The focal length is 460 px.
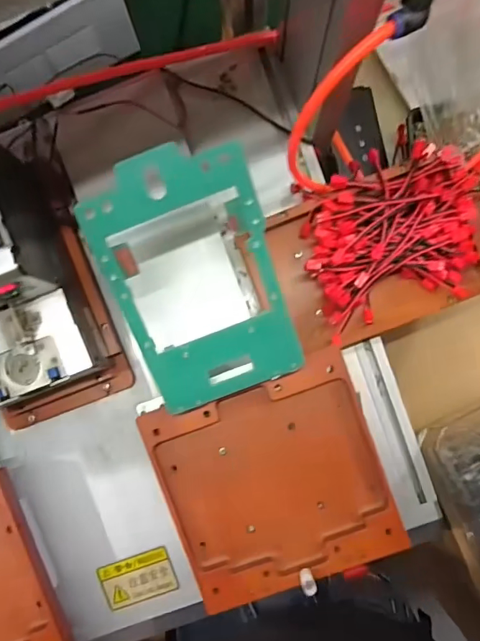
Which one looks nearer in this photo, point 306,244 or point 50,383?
point 50,383

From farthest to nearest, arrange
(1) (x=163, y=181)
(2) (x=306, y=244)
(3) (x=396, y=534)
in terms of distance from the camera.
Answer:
(2) (x=306, y=244) > (3) (x=396, y=534) > (1) (x=163, y=181)

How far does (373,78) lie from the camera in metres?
0.625

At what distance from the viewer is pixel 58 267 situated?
425 millimetres

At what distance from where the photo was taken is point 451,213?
17.65 inches

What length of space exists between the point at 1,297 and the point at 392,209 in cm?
35.3

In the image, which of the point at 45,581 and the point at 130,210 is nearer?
the point at 130,210

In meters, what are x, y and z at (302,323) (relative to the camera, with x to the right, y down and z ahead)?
(0.064, 0.005, 0.479)

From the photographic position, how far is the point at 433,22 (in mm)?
513

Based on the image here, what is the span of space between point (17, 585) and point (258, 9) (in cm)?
61.6

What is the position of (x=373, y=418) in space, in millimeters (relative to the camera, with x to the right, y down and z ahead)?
(139, 104, 477)

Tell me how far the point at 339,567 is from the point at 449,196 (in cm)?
35.6

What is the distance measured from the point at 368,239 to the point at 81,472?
378 millimetres

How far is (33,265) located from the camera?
37.3 centimetres

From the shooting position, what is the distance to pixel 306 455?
1.418 feet

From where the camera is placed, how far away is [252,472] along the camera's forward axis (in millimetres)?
437

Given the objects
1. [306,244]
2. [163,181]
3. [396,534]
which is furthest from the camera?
[306,244]

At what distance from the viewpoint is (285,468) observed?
435 millimetres

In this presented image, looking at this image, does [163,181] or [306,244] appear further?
[306,244]

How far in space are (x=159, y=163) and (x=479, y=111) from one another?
0.391 m

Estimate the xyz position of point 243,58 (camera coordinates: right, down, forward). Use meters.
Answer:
(0.003, -0.259, 0.505)

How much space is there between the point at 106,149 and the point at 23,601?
0.448 metres

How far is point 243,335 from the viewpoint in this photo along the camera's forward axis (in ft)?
1.311
